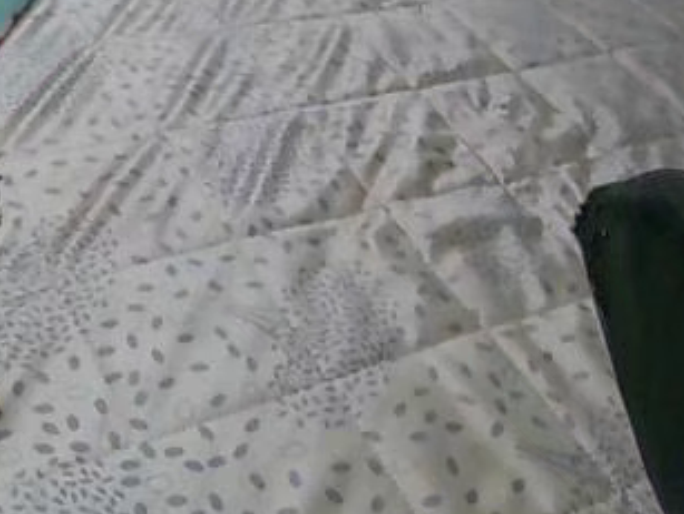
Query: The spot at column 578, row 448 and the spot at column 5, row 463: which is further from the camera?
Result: The spot at column 578, row 448, I'd say.
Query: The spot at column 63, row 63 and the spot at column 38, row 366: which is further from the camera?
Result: The spot at column 63, row 63, I'd say.
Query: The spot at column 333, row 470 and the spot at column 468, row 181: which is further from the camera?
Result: The spot at column 468, row 181, I'd say.
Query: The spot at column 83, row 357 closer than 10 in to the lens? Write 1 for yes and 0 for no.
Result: 0
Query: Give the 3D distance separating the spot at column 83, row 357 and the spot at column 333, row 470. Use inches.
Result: Straight line: 4.8 in.
